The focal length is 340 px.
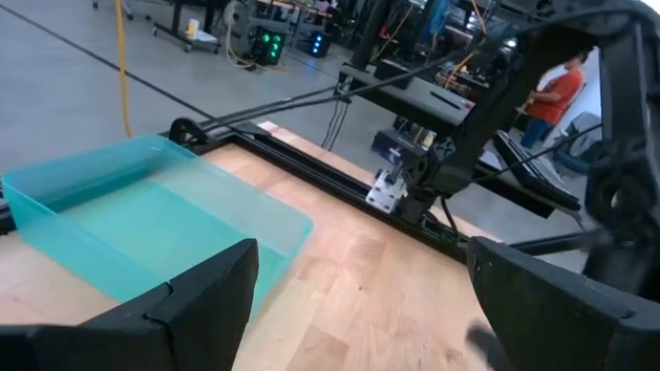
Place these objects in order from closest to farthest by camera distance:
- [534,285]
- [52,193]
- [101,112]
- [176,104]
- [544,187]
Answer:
1. [534,285]
2. [52,193]
3. [544,187]
4. [101,112]
5. [176,104]

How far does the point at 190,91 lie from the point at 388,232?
3020 mm

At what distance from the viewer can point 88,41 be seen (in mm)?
3233

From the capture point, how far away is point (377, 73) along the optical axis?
104.7cm

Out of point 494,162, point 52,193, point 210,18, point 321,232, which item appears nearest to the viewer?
point 52,193

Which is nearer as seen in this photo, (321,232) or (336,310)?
(336,310)

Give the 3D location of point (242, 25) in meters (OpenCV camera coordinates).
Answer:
(-1.165, -2.140, 4.565)

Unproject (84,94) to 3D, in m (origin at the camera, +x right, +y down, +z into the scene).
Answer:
(-1.723, -0.637, 2.380)

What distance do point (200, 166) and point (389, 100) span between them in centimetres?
69.8

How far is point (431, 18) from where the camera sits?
999 millimetres

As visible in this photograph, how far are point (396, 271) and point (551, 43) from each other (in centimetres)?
35.6

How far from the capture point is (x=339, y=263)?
47.9 cm

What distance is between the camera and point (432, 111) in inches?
38.03

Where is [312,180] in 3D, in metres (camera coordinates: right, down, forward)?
(-0.033, -0.009, 0.640)

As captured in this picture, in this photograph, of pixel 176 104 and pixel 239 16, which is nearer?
pixel 176 104

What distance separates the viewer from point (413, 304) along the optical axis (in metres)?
0.461

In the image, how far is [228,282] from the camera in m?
0.082

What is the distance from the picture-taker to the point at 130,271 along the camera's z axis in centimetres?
28.6

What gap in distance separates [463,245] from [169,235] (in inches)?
18.54

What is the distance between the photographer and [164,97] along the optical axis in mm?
2811

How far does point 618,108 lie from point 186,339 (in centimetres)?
39.1

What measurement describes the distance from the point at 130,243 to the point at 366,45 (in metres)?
0.893
